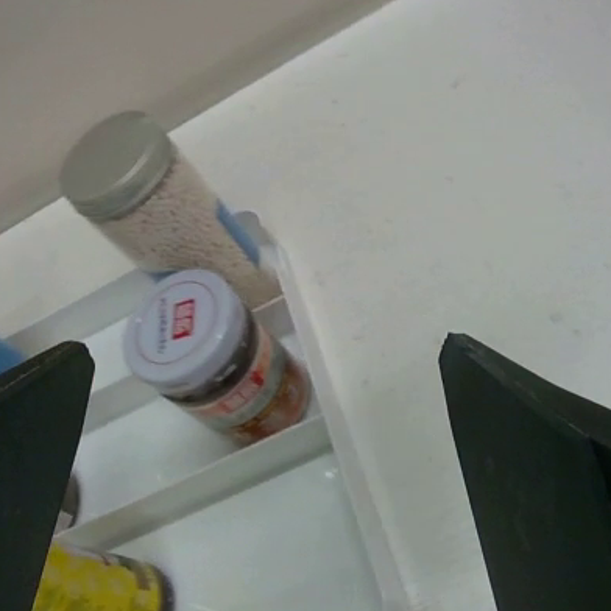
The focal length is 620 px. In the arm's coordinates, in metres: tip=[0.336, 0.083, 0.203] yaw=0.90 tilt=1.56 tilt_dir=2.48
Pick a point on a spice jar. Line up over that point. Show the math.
Spice jar: pixel (197, 345)
Going straight down, the gripper lands at: (458, 542)
Error right in the image ≈ -0.080 m
Error up in the image ≈ 0.070 m
Image right, in the arm's axes = (cos(yaw), sin(yaw)) = (cos(0.90), sin(0.90)) = (0.622, 0.783)
Image up, in the arm's axes = (-sin(yaw), cos(yaw)) = (-0.783, 0.622)
Move = error right × image right + error up × image up = -0.080 × (0.622, 0.783) + 0.070 × (-0.783, 0.622) = (-0.105, -0.019) m
Target = tip + move = (0.336, 0.083) + (-0.105, -0.019) = (0.231, 0.064) m
Distance to move = √((-0.105)² + (-0.019)²) = 0.107 m
Lined up before moving (within 0.02 m)? 0.107 ≥ 0.02, so no
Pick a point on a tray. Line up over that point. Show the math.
Tray: pixel (267, 535)
Going straight down, the gripper lands at: (458, 542)
Error right in the image ≈ -0.096 m
Error up in the image ≈ 0.015 m
Image right, in the arm's axes = (cos(yaw), sin(yaw)) = (cos(0.90), sin(0.90)) = (0.622, 0.783)
Image up, in the arm's axes = (-sin(yaw), cos(yaw)) = (-0.783, 0.622)
Move = error right × image right + error up × image up = -0.096 × (0.622, 0.783) + 0.015 × (-0.783, 0.622) = (-0.071, -0.066) m
Target = tip + move = (0.336, 0.083) + (-0.071, -0.066) = (0.265, 0.017) m
Distance to move = √((-0.071)² + (-0.066)²) = 0.097 m
Lined up before moving (within 0.02 m)? 0.097 ≥ 0.02, so no
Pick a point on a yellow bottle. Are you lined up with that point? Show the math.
Yellow bottle: pixel (92, 597)
Going straight down, the gripper lands at: (458, 542)
Error right in the image ≈ -0.147 m
Error up in the image ≈ -0.021 m
Image right, in the arm's axes = (cos(yaw), sin(yaw)) = (cos(0.90), sin(0.90)) = (0.622, 0.783)
Image up, in the arm's axes = (-sin(yaw), cos(yaw)) = (-0.783, 0.622)
Move = error right × image right + error up × image up = -0.147 × (0.622, 0.783) + (-0.021) × (-0.783, 0.622) = (-0.075, -0.128) m
Target = tip + move = (0.336, 0.083) + (-0.075, -0.128) = (0.261, -0.045) m
Distance to move = √((-0.075)² + (-0.128)²) = 0.148 m
Lined up (within 0.02 m)? 0.148 ≥ 0.02, so no
